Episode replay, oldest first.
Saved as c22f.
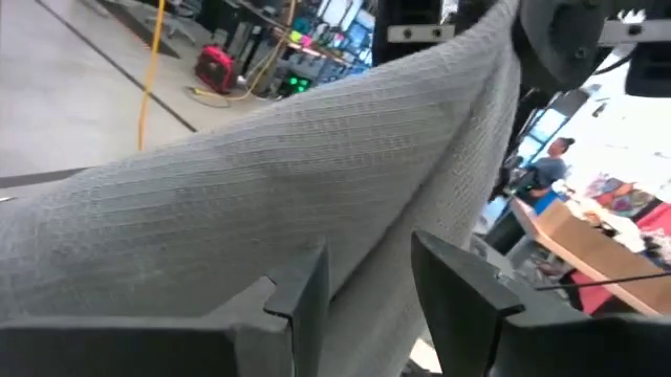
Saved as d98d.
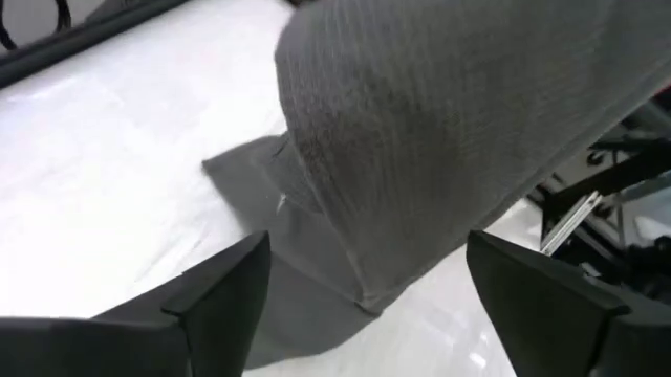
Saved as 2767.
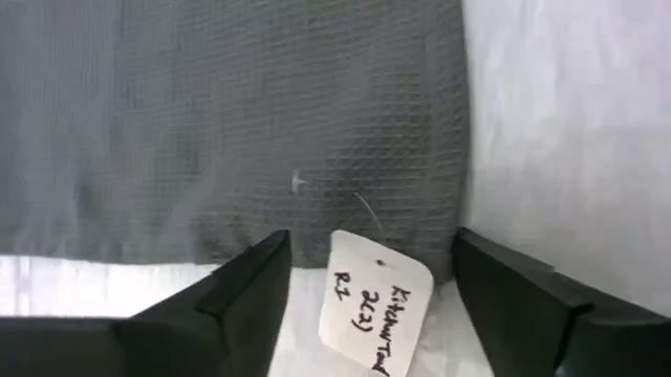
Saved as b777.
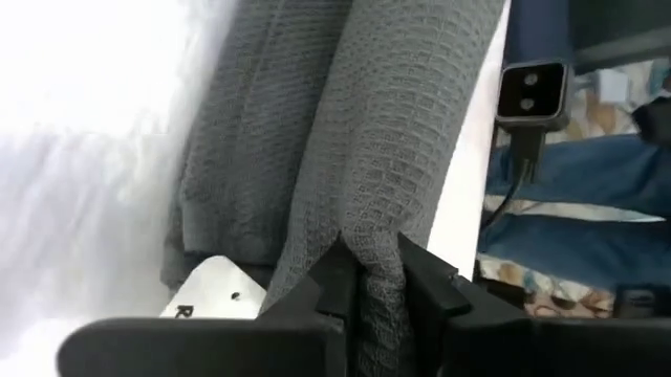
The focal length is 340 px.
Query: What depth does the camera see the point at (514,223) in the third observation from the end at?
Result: 63 centimetres.
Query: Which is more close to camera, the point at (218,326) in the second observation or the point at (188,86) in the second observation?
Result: The point at (218,326) in the second observation.
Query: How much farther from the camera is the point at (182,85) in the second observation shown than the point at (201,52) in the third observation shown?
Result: 29 centimetres.
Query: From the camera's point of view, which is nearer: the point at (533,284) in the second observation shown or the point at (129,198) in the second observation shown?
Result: The point at (533,284) in the second observation shown.
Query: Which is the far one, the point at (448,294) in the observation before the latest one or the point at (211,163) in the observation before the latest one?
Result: The point at (211,163) in the observation before the latest one.
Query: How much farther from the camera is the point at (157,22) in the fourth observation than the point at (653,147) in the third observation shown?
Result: 2 centimetres.
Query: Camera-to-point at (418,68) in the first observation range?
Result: 13 centimetres.
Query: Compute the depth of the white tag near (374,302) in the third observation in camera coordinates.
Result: 12 centimetres.
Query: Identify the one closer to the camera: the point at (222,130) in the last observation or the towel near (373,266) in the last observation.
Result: The towel near (373,266) in the last observation.
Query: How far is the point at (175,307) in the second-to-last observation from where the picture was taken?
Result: 6 centimetres.
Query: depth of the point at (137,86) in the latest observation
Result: 11 centimetres.
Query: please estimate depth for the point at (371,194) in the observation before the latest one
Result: 12 centimetres.
